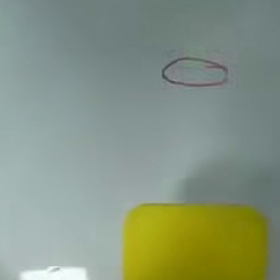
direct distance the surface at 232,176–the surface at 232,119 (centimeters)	3.5
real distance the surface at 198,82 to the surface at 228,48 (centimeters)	3.4
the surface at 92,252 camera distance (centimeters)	15.7
